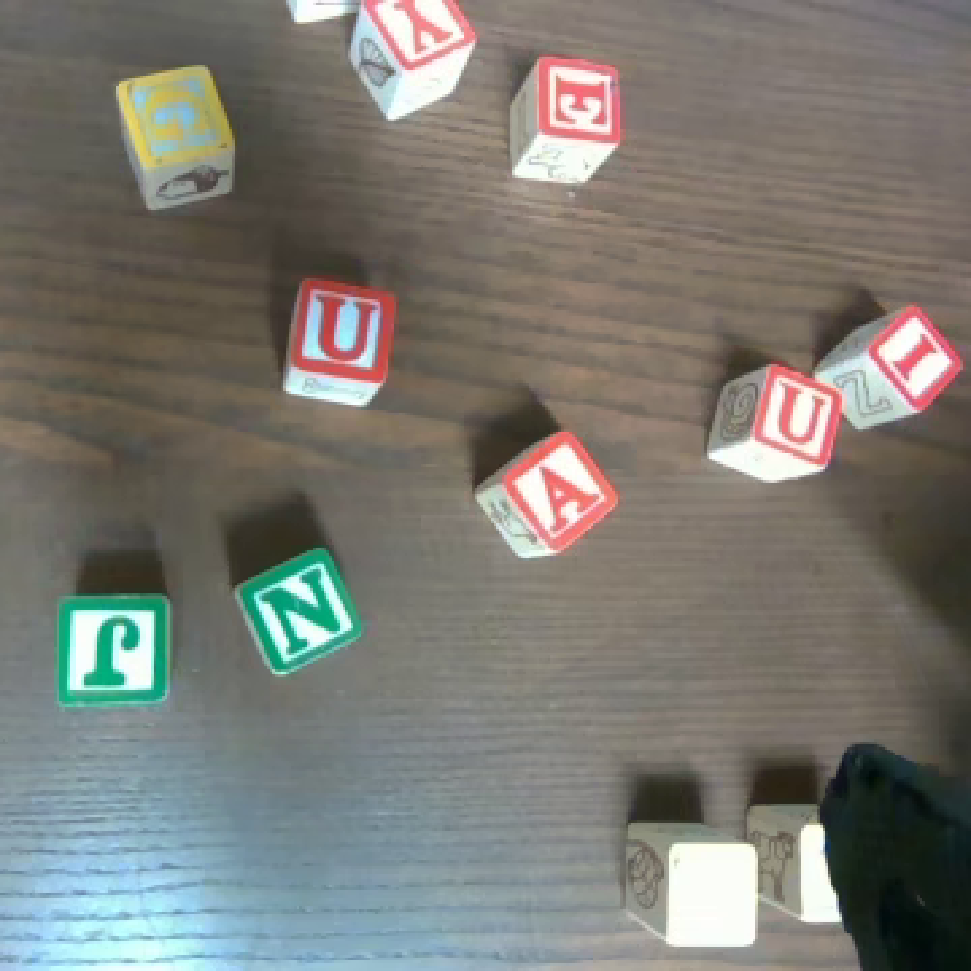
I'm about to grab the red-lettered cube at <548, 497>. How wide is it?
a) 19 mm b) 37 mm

b

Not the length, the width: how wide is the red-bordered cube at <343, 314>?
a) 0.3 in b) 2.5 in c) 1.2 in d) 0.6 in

c

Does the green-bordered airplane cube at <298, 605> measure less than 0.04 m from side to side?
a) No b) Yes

b

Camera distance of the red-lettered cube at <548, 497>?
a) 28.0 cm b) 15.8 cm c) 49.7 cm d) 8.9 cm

a

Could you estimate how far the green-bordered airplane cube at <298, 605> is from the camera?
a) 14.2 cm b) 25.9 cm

b

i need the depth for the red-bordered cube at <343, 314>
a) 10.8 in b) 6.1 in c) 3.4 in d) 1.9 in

a

